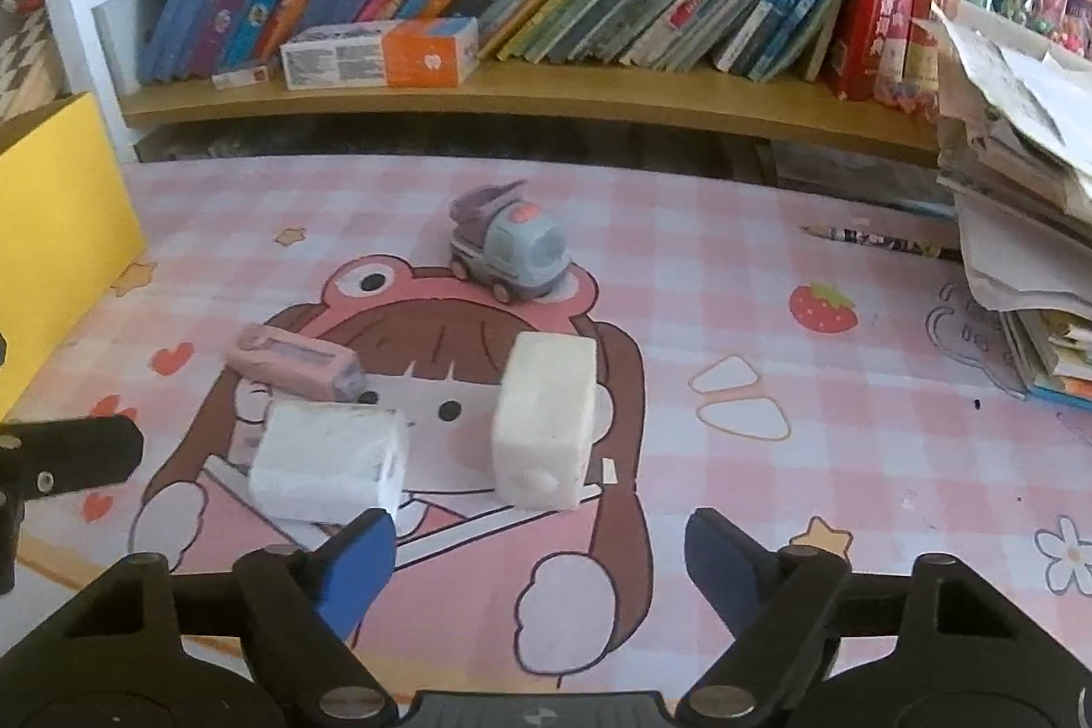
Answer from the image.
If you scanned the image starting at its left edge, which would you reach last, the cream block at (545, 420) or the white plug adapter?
the cream block
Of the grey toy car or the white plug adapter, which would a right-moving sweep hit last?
the grey toy car
